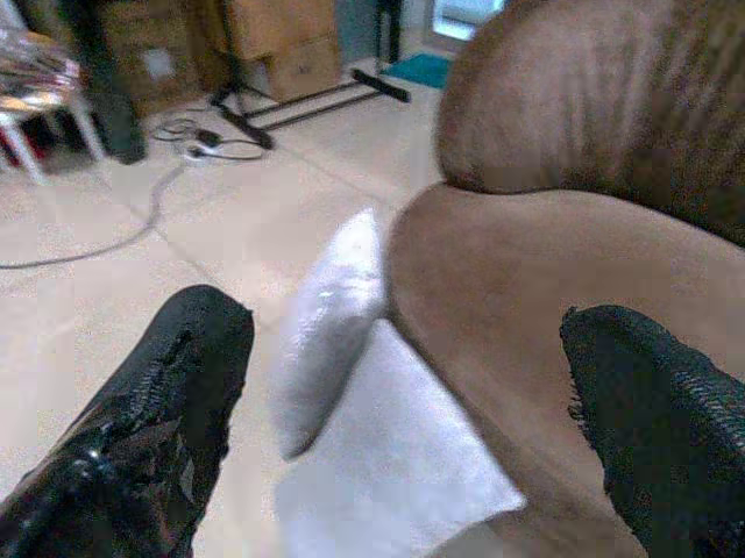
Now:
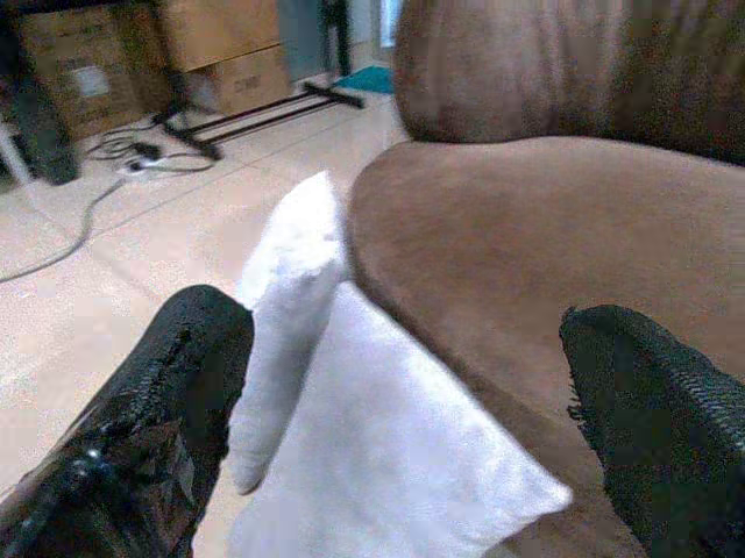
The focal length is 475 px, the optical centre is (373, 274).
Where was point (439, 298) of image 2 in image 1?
[451, 344]
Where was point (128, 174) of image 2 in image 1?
[190, 160]
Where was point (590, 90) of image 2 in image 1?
[606, 159]
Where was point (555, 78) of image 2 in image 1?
[575, 146]
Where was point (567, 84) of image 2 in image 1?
[585, 151]
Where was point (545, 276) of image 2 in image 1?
[531, 338]
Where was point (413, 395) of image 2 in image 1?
[424, 417]
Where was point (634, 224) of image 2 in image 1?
[611, 299]
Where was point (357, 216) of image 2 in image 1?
[395, 259]
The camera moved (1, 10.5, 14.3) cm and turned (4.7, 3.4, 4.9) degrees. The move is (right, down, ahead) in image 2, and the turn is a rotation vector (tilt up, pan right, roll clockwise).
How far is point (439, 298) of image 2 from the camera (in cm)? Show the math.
Same point in image 1: (451, 344)
Lens distortion: small
With the camera's turn undone = (451, 344) rotated by (-4.7, -3.4, -4.9) degrees = (431, 378)
Shift in y = 378 - 298 = 80 px
Pixels from centre = 378 - 274 = 104 px
Depth = (focal length × move down - pixels from centre × move ahead) / shift = (475 × 10.5 - 104 × 14.3) / 80 = (4987.5 - 1487.2) / 80 = 3500.3 / 80 = 43.8 cm
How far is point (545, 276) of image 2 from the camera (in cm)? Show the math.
Same point in image 1: (531, 338)
Lens distortion: small
With the camera's turn undone = (531, 338) rotated by (-4.7, -3.4, -4.9) degrees = (509, 364)
Shift in y = 364 - 276 = 88 px
Pixels from centre = 364 - 274 = 90 px
Depth = (focal length × move down - pixels from centre × move ahead) / shift = (475 × 10.5 - 90 × 14.3) / 88 = (4987.5 - 1287) / 88 = 3700.5 / 88 = 42.1 cm
